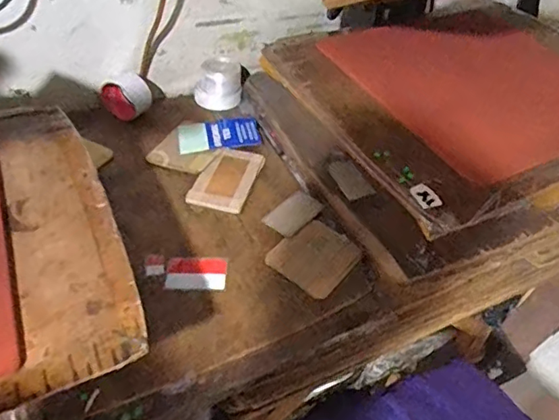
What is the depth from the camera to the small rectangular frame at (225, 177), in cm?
89.5
